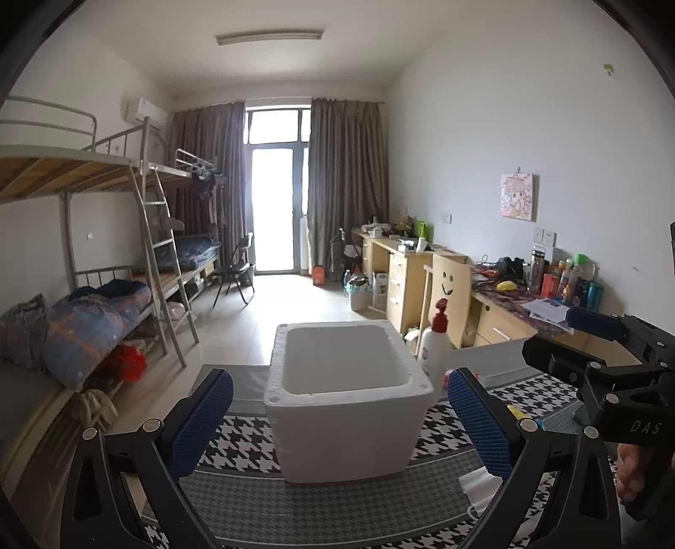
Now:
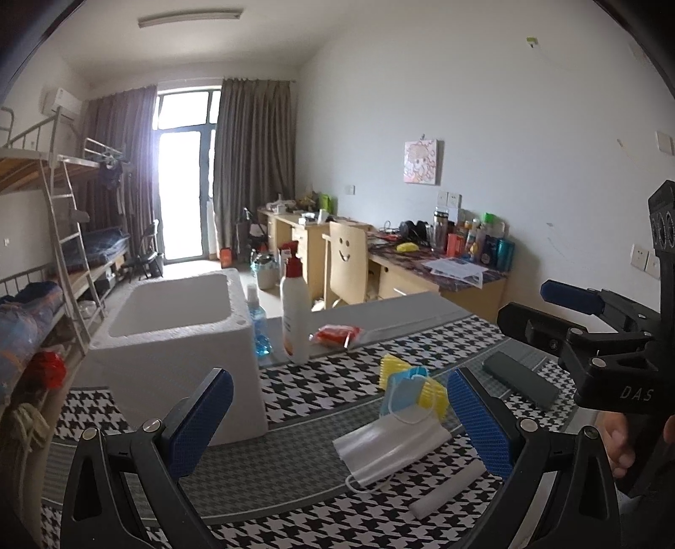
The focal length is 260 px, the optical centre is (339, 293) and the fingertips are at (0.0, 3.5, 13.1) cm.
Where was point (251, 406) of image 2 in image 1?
[404, 451]
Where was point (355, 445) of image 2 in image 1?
[477, 482]
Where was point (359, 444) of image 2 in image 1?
[480, 482]
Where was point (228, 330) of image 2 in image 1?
[414, 395]
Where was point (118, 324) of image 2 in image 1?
[287, 376]
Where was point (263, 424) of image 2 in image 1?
[406, 463]
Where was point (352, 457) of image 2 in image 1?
[474, 492]
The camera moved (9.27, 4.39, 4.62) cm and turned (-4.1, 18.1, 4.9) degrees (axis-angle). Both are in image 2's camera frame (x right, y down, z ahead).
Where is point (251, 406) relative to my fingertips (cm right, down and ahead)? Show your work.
In image 1: (404, 451)
Lens distortion: too large to triangulate
Depth by eye ≈ 22.8 cm
Right of the camera ≈ -8.6 cm
Down from the camera ≈ 11.0 cm
From the fingertips = (right, down, depth) − fingertips = (-8.6, 11.0, 22.8) − (0.0, 3.5, 13.1) = (-8.6, 7.5, 9.7) cm
Between the fingers? no
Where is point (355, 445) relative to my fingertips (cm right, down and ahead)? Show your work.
In image 1: (477, 482)
Lens distortion: too large to triangulate
Depth by eye ≈ 23.8 cm
Right of the camera ≈ 1.7 cm
Down from the camera ≈ 15.7 cm
From the fingertips = (right, down, depth) − fingertips = (1.7, 15.7, 23.8) − (0.0, 3.5, 13.1) = (1.7, 12.2, 10.7) cm
Between the fingers? no
